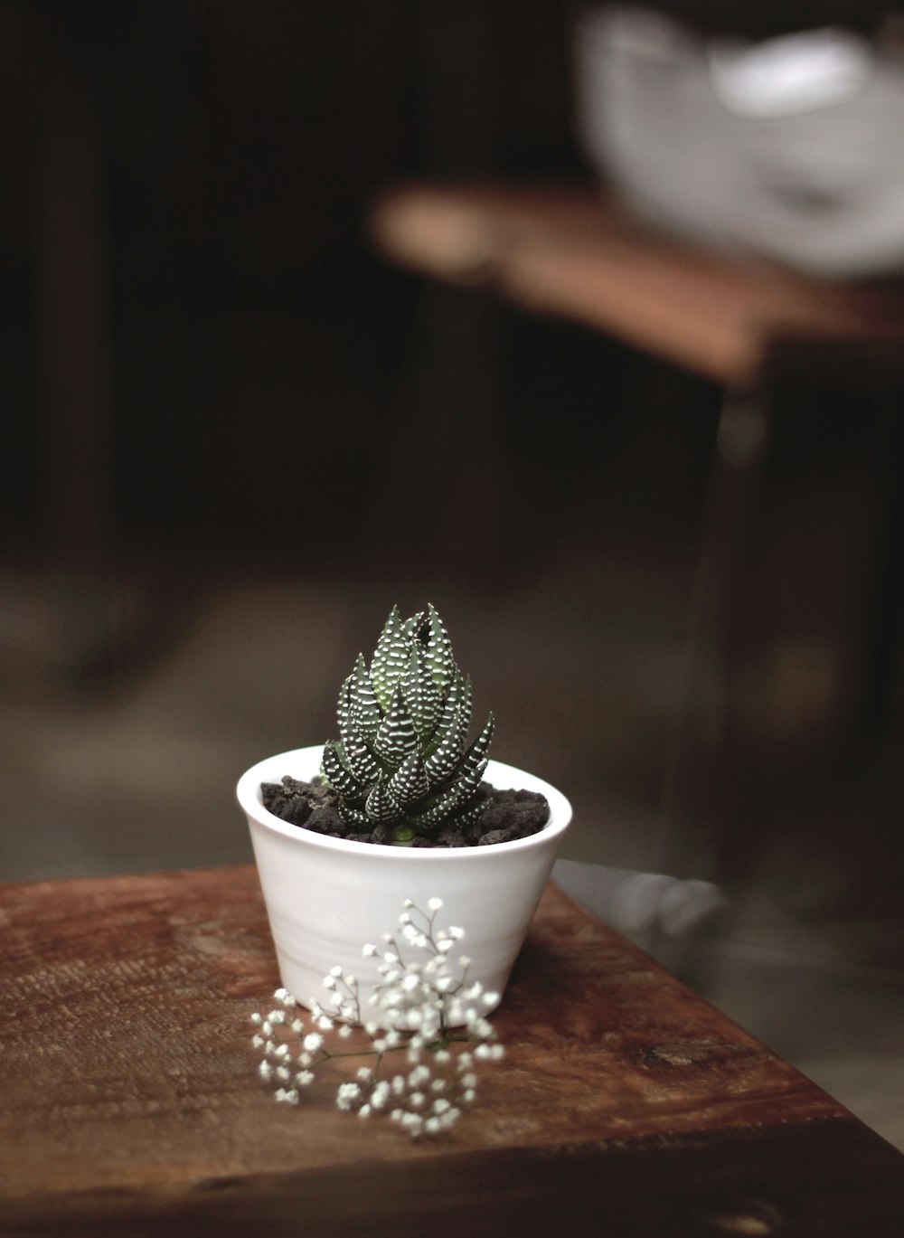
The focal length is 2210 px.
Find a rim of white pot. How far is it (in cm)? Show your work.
Location: (399, 853)
Edge pixels: (238, 798), (568, 824)
Span in pixels = √((568 − 238)² + (824 − 798)²) = 331 px
Real span ≈ 9.7 cm
Depth = focal length × real span / span in pixels = 2210 × 9.7 / 331 = 64.8 cm
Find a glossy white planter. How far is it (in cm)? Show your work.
Location: (382, 879)
Edge pixels: (261, 884), (541, 889)
Span in pixels = √((541 − 261)² + (889 − 884)²) = 280 px
Real span ≈ 7.8 cm
Depth = focal length × real span / span in pixels = 2210 × 7.8 / 280 = 61.6 cm
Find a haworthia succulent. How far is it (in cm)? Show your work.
Location: (408, 733)
Edge pixels: (402, 839), (415, 614)
Span in pixels = √((415 − 402)² + (839 − 614)²) = 225 px
Real span ≈ 6.4 cm
Depth = focal length × real span / span in pixels = 2210 × 6.4 / 225 = 62.9 cm
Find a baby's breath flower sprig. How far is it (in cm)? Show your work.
Location: (400, 1027)
Edge pixels: (258, 1072), (497, 996)
Span in pixels = √((497 − 258)² + (1072 − 996)²) = 251 px
Real span ≈ 6.7 cm
Depth = focal length × real span / span in pixels = 2210 × 6.7 / 251 = 59.0 cm
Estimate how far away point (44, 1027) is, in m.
0.610
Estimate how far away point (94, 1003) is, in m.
0.626
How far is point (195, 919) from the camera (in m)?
0.688
